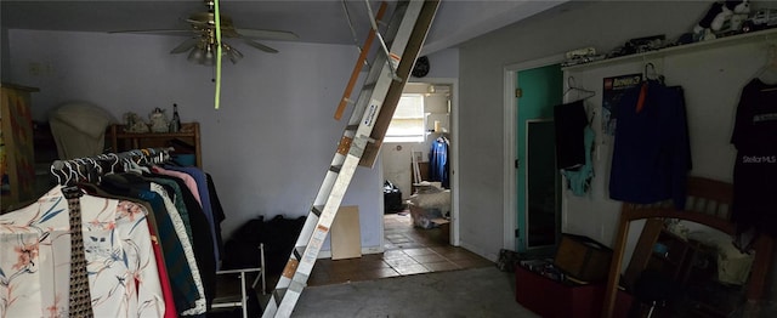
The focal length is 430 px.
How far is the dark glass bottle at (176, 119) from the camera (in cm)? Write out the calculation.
Edges: (175, 103), (175, 132)
Real size ≈ 26.9 cm
Size in pixels = 132 - 103 = 29 px
Depth = focal length × real size / size in pixels = 430 × 26.9 / 29 = 398.9 cm
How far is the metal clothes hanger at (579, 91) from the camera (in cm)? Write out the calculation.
Edges: (562, 92), (595, 93)
Real size ≈ 25.4 cm
Size in pixels = √((595 - 562)² + (93 - 92)²) = 33 px
Depth = focal length × real size / size in pixels = 430 × 25.4 / 33 = 331.0 cm
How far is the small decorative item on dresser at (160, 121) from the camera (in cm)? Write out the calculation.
Edges: (159, 107), (159, 132)
Real size ≈ 22.4 cm
Size in pixels = 132 - 107 = 25 px
Depth = focal length × real size / size in pixels = 430 × 22.4 / 25 = 385.3 cm
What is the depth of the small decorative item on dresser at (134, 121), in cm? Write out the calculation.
Edges: (124, 123), (147, 123)
Real size ≈ 20.3 cm
Size in pixels = 147 - 124 = 23 px
Depth = focal length × real size / size in pixels = 430 × 20.3 / 23 = 379.5 cm
